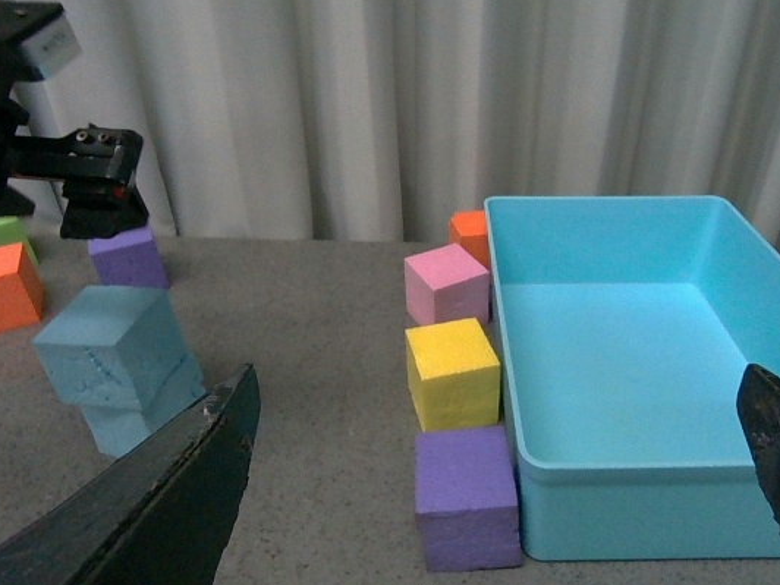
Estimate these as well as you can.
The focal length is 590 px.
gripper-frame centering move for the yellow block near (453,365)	right by 0.002 metres / down by 0.216 metres
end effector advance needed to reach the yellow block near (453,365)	0.249 metres
